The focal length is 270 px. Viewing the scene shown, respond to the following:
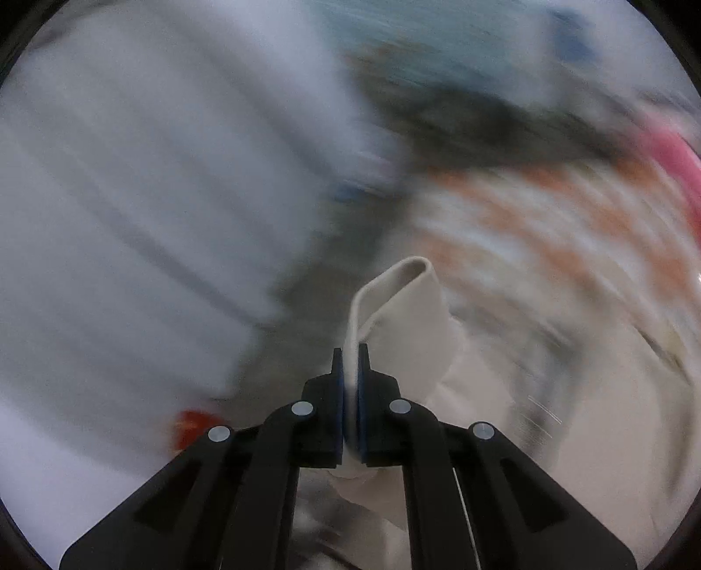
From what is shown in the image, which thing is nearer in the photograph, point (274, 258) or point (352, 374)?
point (352, 374)

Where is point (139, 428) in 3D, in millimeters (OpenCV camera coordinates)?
(-1116, 745, 986)

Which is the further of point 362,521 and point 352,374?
point 362,521

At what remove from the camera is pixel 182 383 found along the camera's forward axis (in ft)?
3.774

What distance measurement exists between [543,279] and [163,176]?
136.6 cm

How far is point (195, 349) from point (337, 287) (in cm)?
79.9

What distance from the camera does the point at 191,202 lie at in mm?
1065

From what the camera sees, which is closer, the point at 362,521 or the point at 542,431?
the point at 542,431

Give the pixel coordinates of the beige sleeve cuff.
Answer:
(403, 307)

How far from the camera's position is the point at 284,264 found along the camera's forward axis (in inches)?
59.20

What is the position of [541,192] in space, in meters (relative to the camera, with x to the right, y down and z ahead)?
(0.355, -0.177, 0.376)

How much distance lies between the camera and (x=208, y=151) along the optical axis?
3.488ft

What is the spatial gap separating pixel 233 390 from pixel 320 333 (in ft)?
2.121

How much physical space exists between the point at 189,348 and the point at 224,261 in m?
0.479

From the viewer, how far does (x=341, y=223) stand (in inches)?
65.08

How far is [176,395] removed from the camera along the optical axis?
113.1cm

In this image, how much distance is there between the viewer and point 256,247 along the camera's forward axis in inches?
53.73

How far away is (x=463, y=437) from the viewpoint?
2.65 inches
